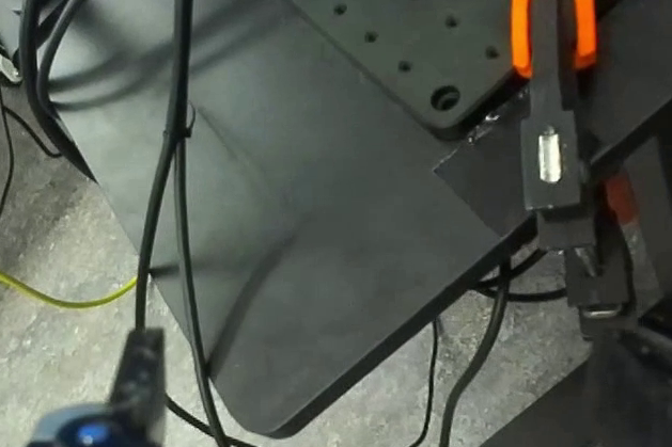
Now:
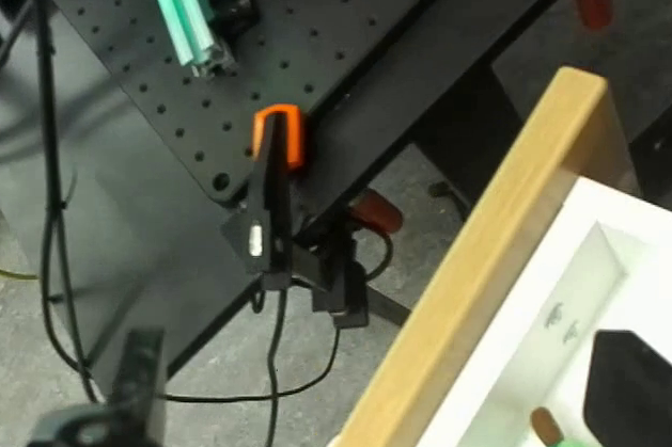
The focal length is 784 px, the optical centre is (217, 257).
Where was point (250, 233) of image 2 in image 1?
[536, 146]
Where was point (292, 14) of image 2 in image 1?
out of view
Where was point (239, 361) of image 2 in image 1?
hidden
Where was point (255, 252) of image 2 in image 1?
[551, 175]
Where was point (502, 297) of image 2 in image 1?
out of view
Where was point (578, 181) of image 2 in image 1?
out of view
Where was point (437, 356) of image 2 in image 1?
out of view
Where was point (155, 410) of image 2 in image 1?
on the gripper
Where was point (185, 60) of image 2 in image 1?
out of view
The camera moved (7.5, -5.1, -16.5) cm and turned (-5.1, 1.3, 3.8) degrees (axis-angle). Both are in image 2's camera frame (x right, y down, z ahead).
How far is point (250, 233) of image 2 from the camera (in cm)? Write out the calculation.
Same point in image 1: (536, 146)
Lens distortion: small
Without the rotation = (536, 146) rotated by (5.1, -1.3, -3.8) degrees = (511, 54)
Disparity in x = 511 - 250 = 261 px
Pixels from centre = 511 - 217 = 294 px
Depth = (focal length * move right - pixels from centre * move ahead) / disparity = (784 * 7.5 - 294 * (-16.5)) / 261 = (5880 - (-4851)) / 261 = 10731 / 261 = 41.1 cm
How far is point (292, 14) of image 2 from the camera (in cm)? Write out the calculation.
Same point in image 1: out of view, so can't triangulate
Depth by eye ~ 47.1 cm
